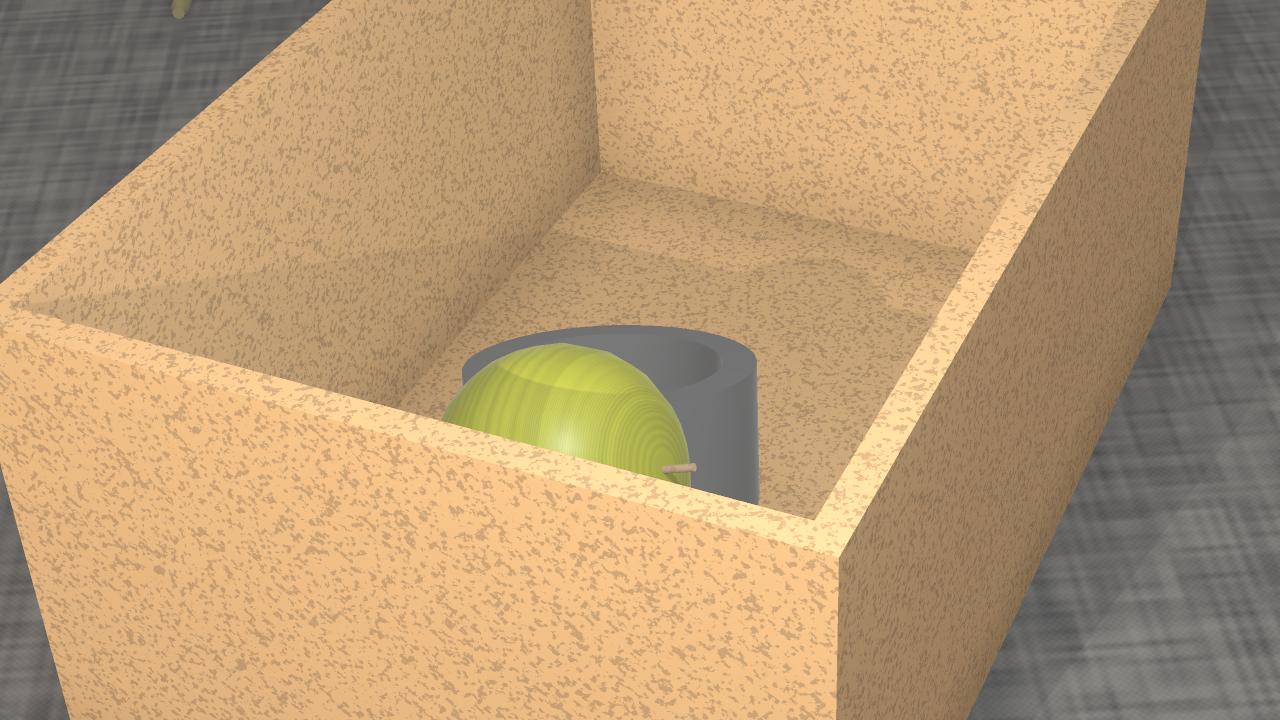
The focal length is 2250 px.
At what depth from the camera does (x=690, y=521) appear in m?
0.55

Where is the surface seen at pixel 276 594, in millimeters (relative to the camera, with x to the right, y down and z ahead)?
(-103, 66, 634)

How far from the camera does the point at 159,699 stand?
690mm

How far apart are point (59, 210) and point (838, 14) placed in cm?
35.3

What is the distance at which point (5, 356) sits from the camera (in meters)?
0.62

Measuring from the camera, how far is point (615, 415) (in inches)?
25.28

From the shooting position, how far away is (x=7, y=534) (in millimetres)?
810

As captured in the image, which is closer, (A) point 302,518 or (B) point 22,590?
(A) point 302,518

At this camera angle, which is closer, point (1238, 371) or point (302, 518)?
point (302, 518)

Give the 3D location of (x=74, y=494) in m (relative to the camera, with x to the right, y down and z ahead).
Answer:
(-0.163, 0.039, 0.648)

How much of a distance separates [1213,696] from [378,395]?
320 millimetres

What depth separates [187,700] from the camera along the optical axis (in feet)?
2.24

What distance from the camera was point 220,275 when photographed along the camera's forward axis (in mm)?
722

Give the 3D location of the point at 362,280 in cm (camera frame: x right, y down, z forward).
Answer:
(-10.0, -2.9, 80.9)

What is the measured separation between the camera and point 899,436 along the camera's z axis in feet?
1.86

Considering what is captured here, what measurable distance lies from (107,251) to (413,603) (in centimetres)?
14.7

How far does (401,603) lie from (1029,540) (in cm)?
23.8

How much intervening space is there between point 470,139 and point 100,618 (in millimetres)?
264

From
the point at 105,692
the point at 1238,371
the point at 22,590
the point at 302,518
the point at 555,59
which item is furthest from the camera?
the point at 555,59

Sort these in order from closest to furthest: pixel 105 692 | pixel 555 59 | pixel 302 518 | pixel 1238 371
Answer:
pixel 302 518 < pixel 105 692 < pixel 1238 371 < pixel 555 59

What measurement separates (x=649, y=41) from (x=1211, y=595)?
33.3 centimetres

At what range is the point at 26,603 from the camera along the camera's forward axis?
0.78m
